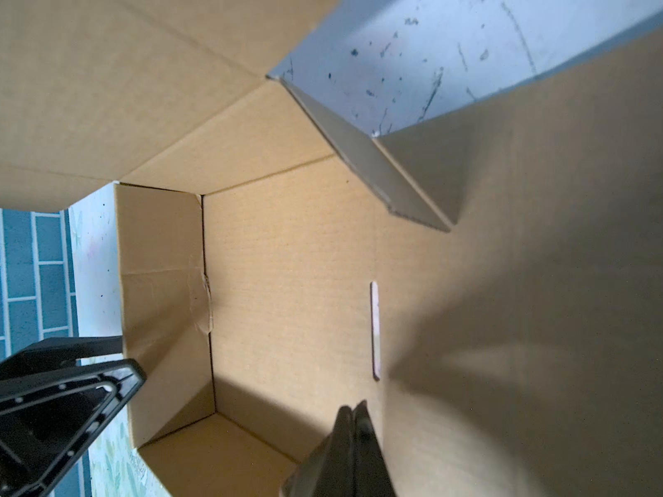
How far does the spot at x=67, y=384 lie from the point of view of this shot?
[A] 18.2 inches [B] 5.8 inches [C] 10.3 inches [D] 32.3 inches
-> [B]
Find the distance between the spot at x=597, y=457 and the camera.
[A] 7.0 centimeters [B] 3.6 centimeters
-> [A]
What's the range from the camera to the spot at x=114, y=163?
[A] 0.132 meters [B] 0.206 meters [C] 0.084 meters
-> [A]
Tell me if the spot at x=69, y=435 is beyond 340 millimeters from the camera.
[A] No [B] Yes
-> [A]
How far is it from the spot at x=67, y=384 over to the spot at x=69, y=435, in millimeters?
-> 28 millimeters
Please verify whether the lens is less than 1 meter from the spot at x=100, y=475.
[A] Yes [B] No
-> [A]
